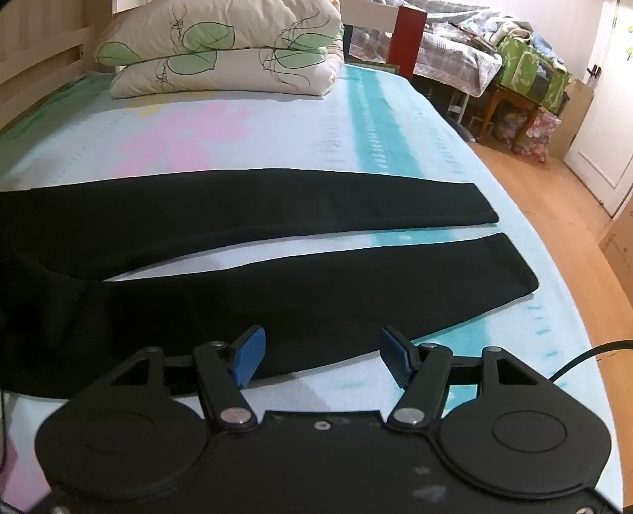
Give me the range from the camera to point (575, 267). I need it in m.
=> 0.910 metres
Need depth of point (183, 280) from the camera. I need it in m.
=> 0.226 metres
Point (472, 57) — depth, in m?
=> 1.126 metres
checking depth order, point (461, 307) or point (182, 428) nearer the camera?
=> point (182, 428)
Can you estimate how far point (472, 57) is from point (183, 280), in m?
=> 1.676 metres
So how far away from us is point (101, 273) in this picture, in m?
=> 0.218 metres
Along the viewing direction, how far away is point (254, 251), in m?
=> 0.261 metres
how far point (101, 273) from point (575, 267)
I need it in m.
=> 1.437 metres
